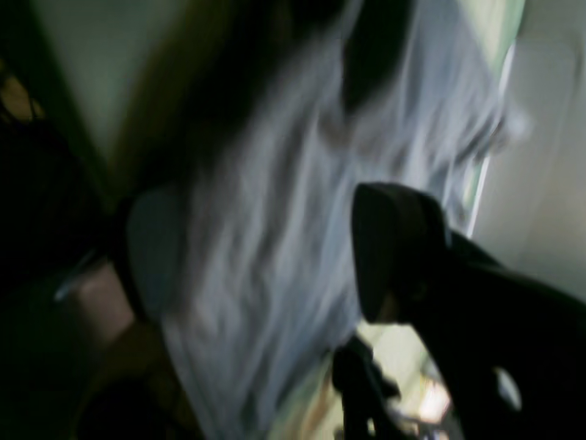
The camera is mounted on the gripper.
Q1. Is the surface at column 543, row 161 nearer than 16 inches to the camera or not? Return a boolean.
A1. false

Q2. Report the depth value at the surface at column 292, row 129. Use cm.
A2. approx. 20.7 centimeters

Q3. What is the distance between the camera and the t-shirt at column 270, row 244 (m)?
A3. approx. 0.220 meters

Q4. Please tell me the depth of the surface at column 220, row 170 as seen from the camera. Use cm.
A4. approx. 14.9 centimeters

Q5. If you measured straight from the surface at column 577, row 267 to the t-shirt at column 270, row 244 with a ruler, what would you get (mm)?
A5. approx. 832 millimeters

